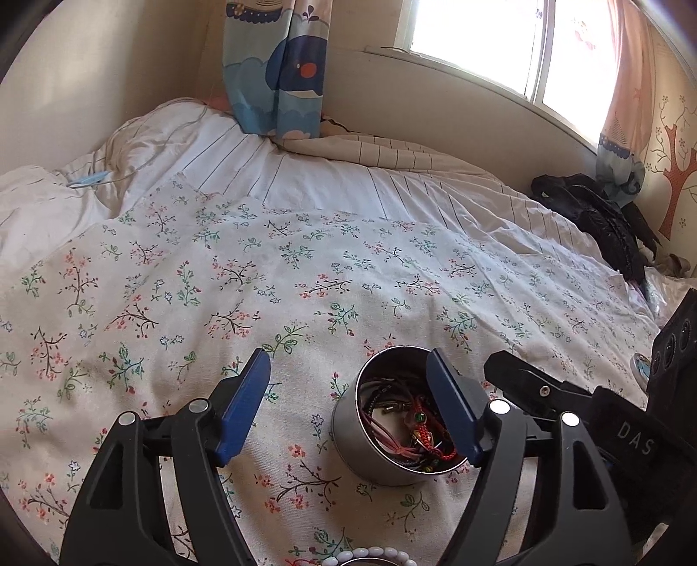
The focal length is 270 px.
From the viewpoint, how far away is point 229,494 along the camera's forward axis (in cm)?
11.7

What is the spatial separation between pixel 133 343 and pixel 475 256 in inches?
18.40

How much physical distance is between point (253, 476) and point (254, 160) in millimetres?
644

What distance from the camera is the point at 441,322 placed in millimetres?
267

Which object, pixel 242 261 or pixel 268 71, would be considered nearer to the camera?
pixel 242 261

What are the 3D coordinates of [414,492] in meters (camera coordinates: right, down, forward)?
(0.050, 0.152, 0.147)

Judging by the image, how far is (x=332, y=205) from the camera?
20.08 inches

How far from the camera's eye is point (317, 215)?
44.8 cm

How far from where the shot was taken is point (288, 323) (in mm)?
230

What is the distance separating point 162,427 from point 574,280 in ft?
2.224

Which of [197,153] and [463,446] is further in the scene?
[197,153]

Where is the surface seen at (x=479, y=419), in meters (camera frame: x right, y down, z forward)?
(0.042, 0.042, 0.069)

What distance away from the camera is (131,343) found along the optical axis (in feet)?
0.559

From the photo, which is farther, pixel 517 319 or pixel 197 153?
pixel 197 153

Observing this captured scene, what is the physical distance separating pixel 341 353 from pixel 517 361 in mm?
147

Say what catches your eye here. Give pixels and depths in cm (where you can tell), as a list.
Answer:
- black bag (597, 213)
- window (500, 39)
- blue whale (283, 65): 59.4 cm
- striped white duvet (304, 173): 61.3 cm
- tin (392, 440): 15.8 cm

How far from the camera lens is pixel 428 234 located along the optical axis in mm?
462

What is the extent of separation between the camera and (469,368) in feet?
0.775
